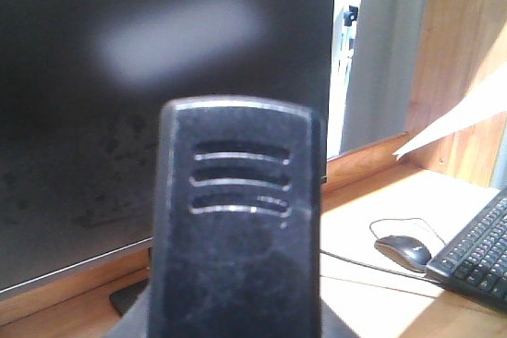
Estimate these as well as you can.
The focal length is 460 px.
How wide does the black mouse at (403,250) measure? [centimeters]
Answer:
5.4 cm.
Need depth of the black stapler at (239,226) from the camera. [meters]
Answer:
0.080 m.
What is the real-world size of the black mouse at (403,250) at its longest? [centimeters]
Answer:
9.1 cm.
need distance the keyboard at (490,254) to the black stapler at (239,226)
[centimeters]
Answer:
82.5 cm.
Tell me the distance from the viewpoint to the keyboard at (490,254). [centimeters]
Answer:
77.2 cm.
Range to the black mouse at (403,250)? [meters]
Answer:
0.804 m.
